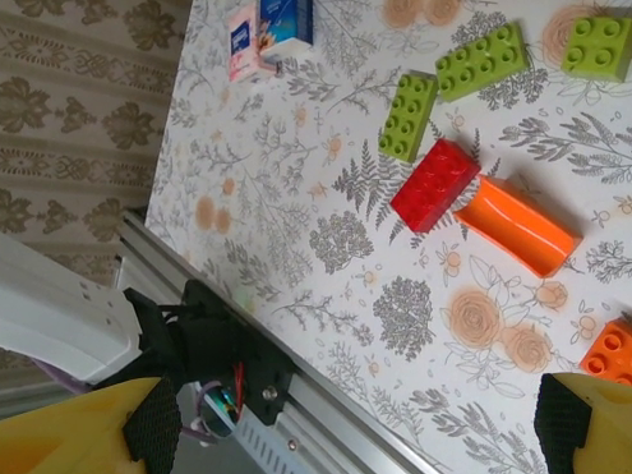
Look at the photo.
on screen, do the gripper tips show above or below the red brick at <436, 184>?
below
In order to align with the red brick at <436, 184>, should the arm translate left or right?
right
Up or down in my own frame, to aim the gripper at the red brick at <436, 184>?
down
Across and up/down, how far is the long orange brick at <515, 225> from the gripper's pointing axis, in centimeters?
10.0 to the right, 6.7 down
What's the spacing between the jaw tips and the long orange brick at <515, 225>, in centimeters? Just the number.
23.6
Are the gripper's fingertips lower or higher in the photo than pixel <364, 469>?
higher
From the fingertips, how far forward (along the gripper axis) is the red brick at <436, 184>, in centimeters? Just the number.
25.2
